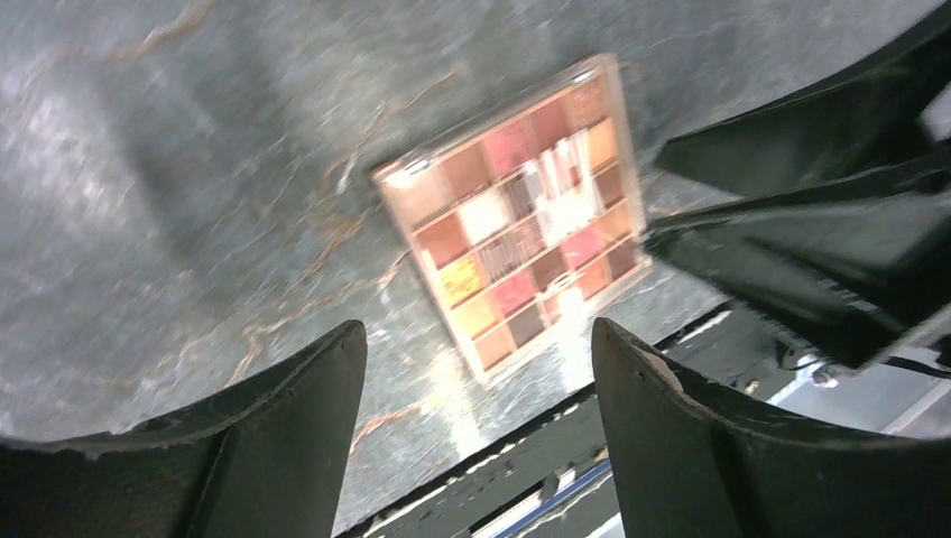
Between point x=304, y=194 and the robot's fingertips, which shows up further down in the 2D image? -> The robot's fingertips are further down in the 2D image.
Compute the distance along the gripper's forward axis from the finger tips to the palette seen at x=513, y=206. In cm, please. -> 6.4 cm.
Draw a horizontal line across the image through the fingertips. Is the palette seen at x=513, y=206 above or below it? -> The palette seen at x=513, y=206 appears above the fingertips in the image.
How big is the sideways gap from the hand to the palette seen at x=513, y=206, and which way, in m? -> I'd say 0.014 m right.
